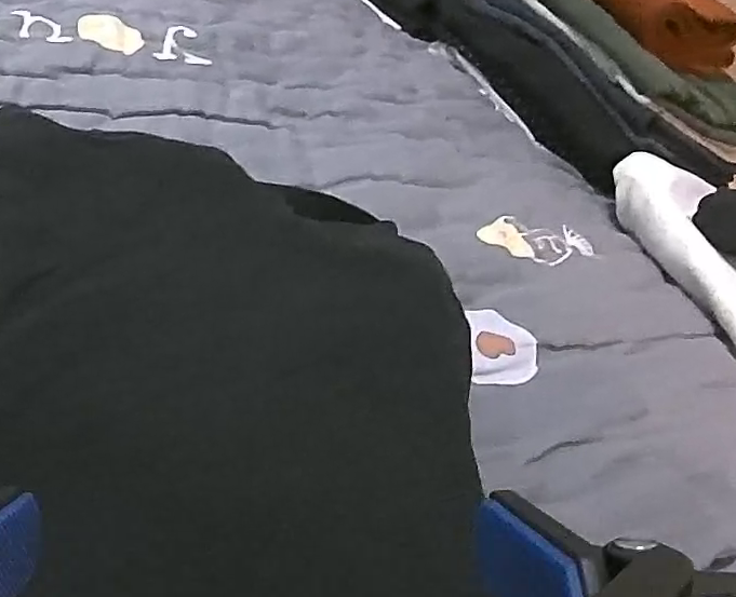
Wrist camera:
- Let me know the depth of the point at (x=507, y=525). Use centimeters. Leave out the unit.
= 12.4
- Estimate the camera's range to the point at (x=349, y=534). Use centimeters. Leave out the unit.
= 27.3
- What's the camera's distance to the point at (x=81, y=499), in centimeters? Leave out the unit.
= 23.3
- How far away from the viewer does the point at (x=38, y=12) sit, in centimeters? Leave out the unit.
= 58.4
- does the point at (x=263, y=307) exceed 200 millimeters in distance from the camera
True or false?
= True
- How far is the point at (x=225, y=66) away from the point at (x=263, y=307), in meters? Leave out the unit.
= 0.363
